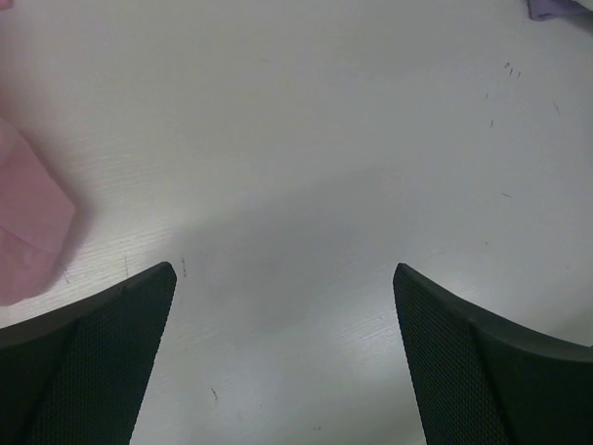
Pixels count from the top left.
Need depth of the spot at pixel [230, 102] from the camera. I need it in centimetres.
40.6 centimeters.
Determine the distance from the spot at pixel [190, 172] to the spot at pixel [354, 302]. I need it in centimetres.
22.8 centimeters.
Determine the distance from the spot at pixel [555, 311] to the spot at pixel [178, 282]. I need it in centimetres.
49.5 centimeters.
Is it the spot at pixel [354, 302] or the spot at pixel [555, 311] that's closer to the camera?
The spot at pixel [354, 302].
Tell me how far into the scene the spot at pixel [178, 282] sits, measured from the camera. I need it in centimetres.
38.1 centimeters.
Quick one: depth of the spot at pixel [106, 80] (centimetres)?
37.3 centimeters.
Can you tell how far the spot at pixel [302, 119] is from the camera (centimetres)?
42.9 centimeters.
What is the depth value of the spot at pixel [190, 172] (centimetres)?
39.0 centimeters.
